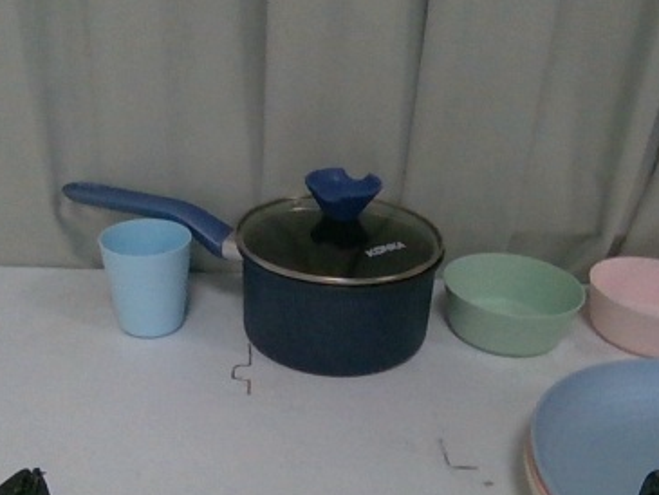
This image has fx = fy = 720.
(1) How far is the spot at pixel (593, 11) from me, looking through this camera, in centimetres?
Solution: About 61.6 cm from the camera.
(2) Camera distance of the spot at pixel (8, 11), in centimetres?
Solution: It's 57.2 cm away.
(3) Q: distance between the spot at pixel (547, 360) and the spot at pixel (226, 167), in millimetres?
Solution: roughly 322 mm
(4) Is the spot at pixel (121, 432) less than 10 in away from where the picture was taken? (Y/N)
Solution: N
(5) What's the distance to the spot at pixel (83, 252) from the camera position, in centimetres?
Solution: It's 69.7 cm away.
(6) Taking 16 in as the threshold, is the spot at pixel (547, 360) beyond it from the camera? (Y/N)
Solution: Y
